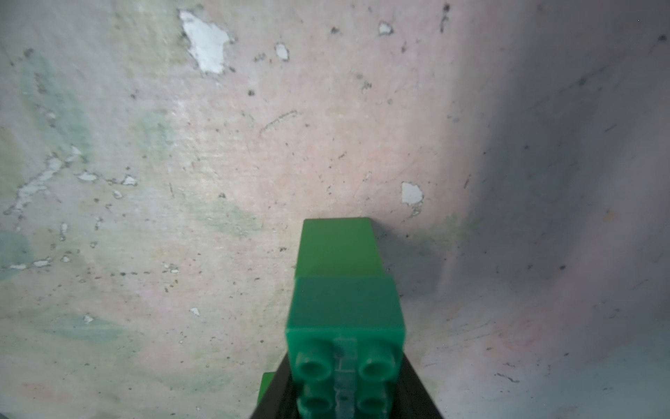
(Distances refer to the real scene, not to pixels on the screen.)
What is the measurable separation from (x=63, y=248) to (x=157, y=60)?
0.103 meters

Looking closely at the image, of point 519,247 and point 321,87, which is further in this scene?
point 519,247

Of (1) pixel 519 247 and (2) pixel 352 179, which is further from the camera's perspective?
(1) pixel 519 247

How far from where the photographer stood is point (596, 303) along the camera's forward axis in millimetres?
151

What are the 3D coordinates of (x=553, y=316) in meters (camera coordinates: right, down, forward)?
(0.143, 0.062, 0.155)

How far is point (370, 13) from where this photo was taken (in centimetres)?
7.8

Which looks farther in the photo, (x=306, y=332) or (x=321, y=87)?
(x=321, y=87)

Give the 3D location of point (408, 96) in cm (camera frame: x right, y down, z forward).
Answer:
(2.7, -4.3, 9.0)

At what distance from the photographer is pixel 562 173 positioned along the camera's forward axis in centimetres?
10.8

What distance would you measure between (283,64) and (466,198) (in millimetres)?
95

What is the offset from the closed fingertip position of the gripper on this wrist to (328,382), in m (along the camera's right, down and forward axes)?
(-0.003, -0.006, -0.028)

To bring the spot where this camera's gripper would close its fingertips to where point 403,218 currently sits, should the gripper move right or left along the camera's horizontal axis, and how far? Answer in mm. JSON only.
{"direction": "right", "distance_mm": 32}

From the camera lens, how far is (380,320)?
63 mm

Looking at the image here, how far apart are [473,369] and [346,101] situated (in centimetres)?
20.3

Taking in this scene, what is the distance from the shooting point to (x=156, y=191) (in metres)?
0.104

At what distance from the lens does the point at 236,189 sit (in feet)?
0.344

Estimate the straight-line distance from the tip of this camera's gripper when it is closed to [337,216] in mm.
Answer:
54

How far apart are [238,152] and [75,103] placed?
2.29 inches

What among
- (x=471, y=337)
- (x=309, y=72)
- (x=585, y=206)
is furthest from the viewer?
(x=471, y=337)

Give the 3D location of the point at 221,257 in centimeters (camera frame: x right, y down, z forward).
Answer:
(-6.1, 2.0, 12.2)

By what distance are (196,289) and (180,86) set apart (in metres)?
0.097

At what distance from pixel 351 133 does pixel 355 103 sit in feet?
0.035

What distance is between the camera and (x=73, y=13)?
7.5 cm

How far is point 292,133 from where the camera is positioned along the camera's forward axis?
3.74 inches

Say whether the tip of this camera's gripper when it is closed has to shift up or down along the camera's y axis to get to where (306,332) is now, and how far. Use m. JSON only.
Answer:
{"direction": "up", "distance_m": 0.022}

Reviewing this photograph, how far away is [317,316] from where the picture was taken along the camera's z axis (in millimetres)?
64

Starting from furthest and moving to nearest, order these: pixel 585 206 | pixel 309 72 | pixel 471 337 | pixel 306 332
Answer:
pixel 471 337, pixel 585 206, pixel 309 72, pixel 306 332
